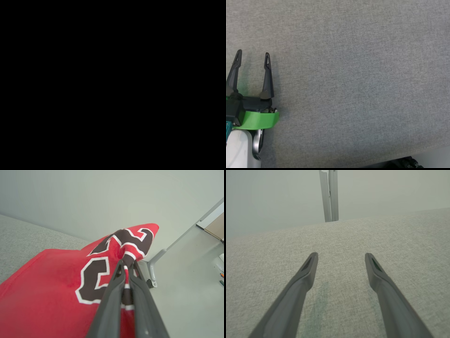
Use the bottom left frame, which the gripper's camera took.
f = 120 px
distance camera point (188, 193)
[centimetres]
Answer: Approximately 50.7 centimetres.
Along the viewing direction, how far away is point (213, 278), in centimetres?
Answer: Approximately 148.2 centimetres.
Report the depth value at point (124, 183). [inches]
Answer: Approximately 18.6 inches.
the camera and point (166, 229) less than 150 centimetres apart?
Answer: Yes.
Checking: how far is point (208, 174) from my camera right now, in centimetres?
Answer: Approximately 44.5 centimetres.
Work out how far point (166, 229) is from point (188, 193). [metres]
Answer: Approximately 0.209 metres.
